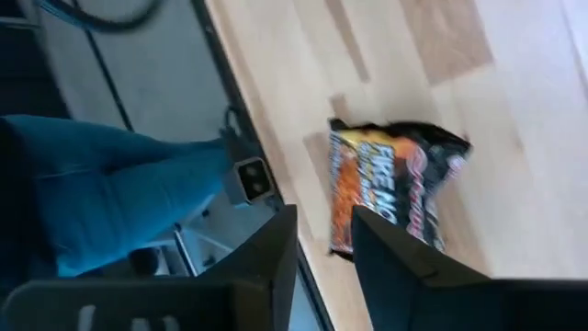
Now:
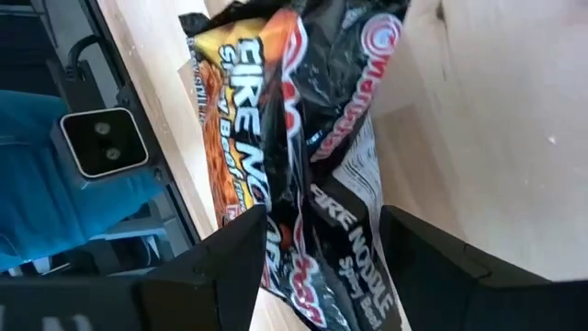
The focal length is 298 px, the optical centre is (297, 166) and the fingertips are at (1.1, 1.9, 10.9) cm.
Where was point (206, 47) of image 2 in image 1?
[346, 138]
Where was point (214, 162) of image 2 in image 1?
[349, 197]
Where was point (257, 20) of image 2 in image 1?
[385, 134]
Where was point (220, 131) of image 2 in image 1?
[360, 183]
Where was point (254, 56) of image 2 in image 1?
[388, 154]
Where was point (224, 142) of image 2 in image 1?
[363, 189]
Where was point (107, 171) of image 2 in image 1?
[254, 197]
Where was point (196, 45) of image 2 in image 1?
[338, 135]
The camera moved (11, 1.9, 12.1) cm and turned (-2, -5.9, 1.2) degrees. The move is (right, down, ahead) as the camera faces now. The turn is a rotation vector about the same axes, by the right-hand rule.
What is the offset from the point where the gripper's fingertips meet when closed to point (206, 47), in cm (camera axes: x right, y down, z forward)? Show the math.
Match in image 1: (346, 138)
Lens distortion: small
With the camera's turn undone = (346, 138) rotated by (2, 5.9, -1.2) degrees = (378, 125)
Shift in x = 378 - 206 = 172 px
Pixels from centre = 378 - 297 = 81 px
Depth = (focal length · move right - pixels from centre · move ahead) / shift = (298 · 11 - 81 · 12.1) / 172 = (3278 - 980.1) / 172 = 2297.9 / 172 = 13.4 cm
Right of the camera = (x - centre x) · depth / focal length = (206 - 297) · 13.4 / 298 = -4.1 cm
Down from the camera = (y - centre y) · depth / focal length = (47 - 166) · 13.4 / 298 = -5.4 cm
Offset = (right, down, depth) - fingertips = (-4.1, -5.4, 13.4) - (1.1, 1.9, 10.9) = (-5.2, -7.3, 2.5) cm
Is that point where the fingertips would close? no
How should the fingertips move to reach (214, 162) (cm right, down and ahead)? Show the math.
Match in image 1: (349, 197)
Lens distortion: small
With the camera's turn undone = (349, 197) rotated by (2, 5.9, -1.2) degrees = (382, 186)
Shift in x = 382 - 214 = 168 px
Pixels from centre = 382 - 297 = 85 px
Depth = (focal length · move right - pixels from centre · move ahead) / shift = (298 · 11 - 85 · 12.1) / 168 = (3278 - 1028.5) / 168 = 2249.5 / 168 = 13.4 cm
Right of the camera = (x - centre x) · depth / focal length = (214 - 297) · 13.4 / 298 = -3.7 cm
Down from the camera = (y - centre y) · depth / focal length = (162 - 166) · 13.4 / 298 = -0.2 cm
Offset = (right, down, depth) - fingertips = (-3.7, -0.2, 13.4) - (1.1, 1.9, 10.9) = (-4.8, -2.1, 2.5) cm
Is that point where the fingertips would close? no
